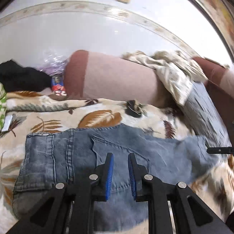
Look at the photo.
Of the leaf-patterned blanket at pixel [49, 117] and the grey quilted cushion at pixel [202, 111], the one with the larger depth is the grey quilted cushion.
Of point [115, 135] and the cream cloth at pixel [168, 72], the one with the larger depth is the cream cloth at pixel [168, 72].
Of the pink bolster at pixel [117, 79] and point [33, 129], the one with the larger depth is the pink bolster at pixel [117, 79].
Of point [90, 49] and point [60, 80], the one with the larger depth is point [90, 49].
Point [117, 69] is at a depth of 50.4 centimetres.
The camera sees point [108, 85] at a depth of 49.2 centimetres.
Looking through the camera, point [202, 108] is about 44.0 centimetres away.
